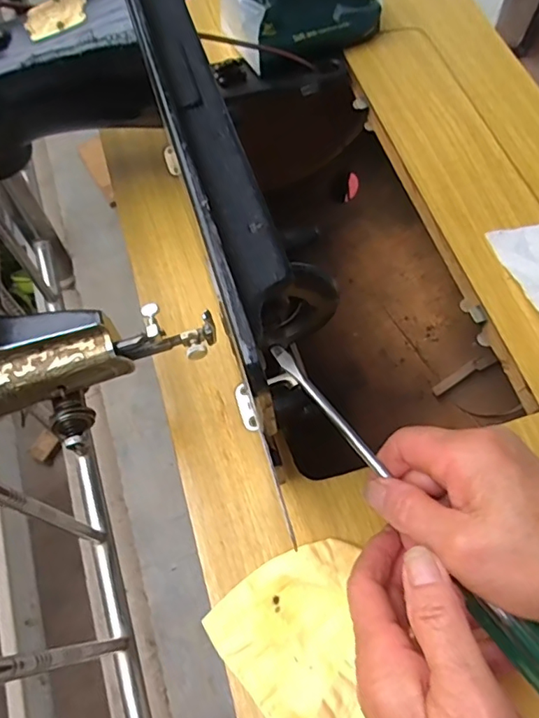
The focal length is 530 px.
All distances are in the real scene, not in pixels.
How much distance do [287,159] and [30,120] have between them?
357mm

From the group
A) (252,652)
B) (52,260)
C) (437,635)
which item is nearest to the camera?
(437,635)

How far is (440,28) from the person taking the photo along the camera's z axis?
1.827 feet

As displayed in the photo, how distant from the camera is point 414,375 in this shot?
588 millimetres

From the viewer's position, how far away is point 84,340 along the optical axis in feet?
0.937

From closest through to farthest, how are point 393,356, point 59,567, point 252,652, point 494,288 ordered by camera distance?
1. point 252,652
2. point 494,288
3. point 393,356
4. point 59,567

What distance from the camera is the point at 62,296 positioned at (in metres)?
1.032

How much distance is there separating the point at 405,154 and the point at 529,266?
154mm

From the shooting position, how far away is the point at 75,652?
0.562 m

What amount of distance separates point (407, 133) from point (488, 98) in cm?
9.7

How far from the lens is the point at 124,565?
0.927 metres

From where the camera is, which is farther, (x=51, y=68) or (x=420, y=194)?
(x=420, y=194)

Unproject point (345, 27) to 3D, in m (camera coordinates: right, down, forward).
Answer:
(0.077, -0.333, 0.531)

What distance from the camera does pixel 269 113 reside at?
0.625 metres

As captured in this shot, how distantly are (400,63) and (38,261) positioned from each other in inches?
30.10

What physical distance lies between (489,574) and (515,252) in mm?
298

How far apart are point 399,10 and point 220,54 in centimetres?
21.2

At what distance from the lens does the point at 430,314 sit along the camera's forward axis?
1.950 ft

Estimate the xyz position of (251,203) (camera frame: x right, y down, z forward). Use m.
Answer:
(-0.008, -0.071, 0.242)

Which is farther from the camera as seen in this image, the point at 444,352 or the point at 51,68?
the point at 444,352

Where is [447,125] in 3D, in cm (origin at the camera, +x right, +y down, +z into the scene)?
(16.9, -22.1, 50.0)

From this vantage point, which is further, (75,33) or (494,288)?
(494,288)

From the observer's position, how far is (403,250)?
0.626m
